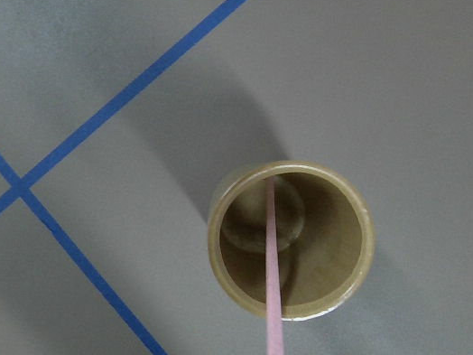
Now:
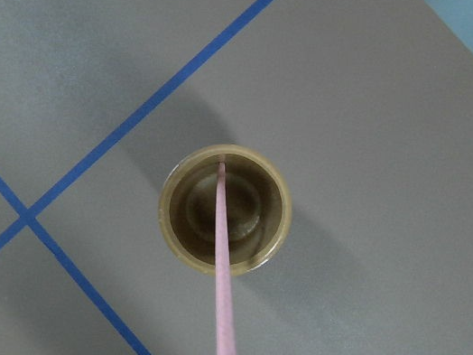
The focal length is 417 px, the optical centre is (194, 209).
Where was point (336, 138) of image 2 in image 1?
[385, 108]
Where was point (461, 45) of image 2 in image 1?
out of view
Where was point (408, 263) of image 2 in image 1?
[455, 255]
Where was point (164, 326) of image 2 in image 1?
[176, 316]
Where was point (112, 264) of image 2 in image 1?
[118, 245]
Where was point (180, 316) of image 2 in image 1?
[194, 306]
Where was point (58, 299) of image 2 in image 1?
[55, 282]
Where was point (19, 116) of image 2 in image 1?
[10, 67]
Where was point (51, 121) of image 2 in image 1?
[49, 75]
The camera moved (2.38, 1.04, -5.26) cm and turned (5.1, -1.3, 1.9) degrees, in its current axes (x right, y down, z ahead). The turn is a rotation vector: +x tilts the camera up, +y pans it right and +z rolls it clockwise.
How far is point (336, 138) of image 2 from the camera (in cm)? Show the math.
Same point in image 1: (385, 108)
Lens distortion: small
Without the rotation = (385, 108) rotated by (-5.1, 1.3, -1.9) degrees = (390, 139)
Parallax in x = 390 - 336 = 54 px
Pixels from centre = 390 - 194 = 196 px
Depth = (focal length · move right - pixels from centre · move ahead) / parallax = (417 · 2.38 - 196 · (-5.26)) / 54 = (992.46 - (-1030.96)) / 54 = 2023.42 / 54 = 37.5 cm
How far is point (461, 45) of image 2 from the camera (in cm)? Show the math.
Same point in image 1: out of view, so can't triangulate
Estimated depth ≈ 36.4 cm
